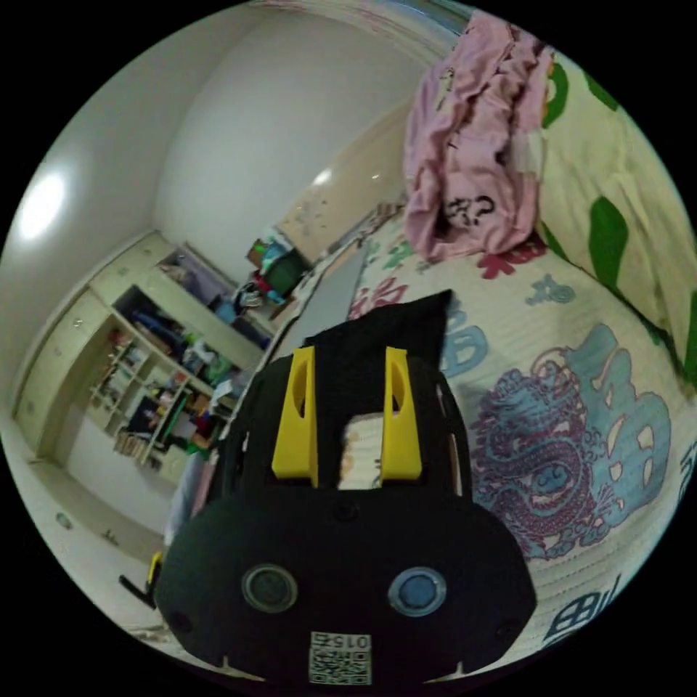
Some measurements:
Euclidean the surface at [324, 369]–the surface at [338, 349] = 0.07 metres.
viewer distance to the surface at [165, 373] = 3.05 metres.
the surface at [338, 349] z distance from camera = 0.55 metres.
